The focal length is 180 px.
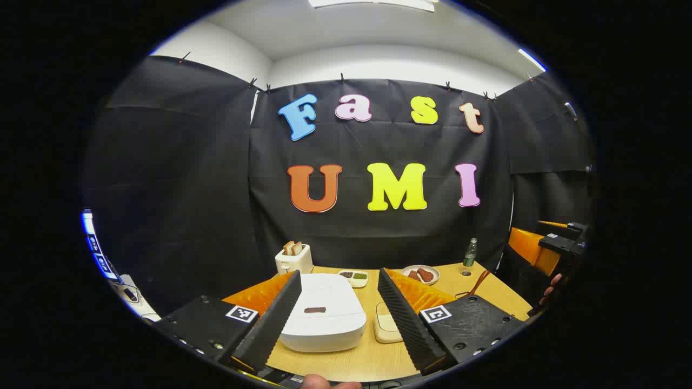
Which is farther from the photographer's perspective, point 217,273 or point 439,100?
point 439,100

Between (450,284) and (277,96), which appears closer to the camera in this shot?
(450,284)

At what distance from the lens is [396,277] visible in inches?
4.64

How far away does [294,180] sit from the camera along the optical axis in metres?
0.945

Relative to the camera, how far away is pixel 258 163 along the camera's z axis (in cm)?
93.5

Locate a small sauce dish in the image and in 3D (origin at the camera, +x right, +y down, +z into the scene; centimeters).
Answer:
(354, 277), at (4.7, 43.5, 72.7)

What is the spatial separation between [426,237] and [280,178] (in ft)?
3.012

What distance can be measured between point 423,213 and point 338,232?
19.26 inches

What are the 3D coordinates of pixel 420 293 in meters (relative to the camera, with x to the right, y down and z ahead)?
(0.050, 0.072, 0.088)

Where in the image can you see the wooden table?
(346, 362)

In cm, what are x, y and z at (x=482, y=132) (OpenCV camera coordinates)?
(89.4, -47.0, 78.0)

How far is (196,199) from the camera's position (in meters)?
0.597

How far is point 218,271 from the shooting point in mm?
648

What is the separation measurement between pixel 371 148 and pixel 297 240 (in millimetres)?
723

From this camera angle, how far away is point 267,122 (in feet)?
3.098

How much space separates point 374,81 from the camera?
88.4cm

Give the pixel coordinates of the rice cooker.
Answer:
[323, 319]

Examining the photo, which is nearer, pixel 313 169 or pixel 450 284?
pixel 450 284

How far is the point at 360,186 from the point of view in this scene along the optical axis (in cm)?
92.8

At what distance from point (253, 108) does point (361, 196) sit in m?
1.006

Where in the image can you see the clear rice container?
(387, 323)
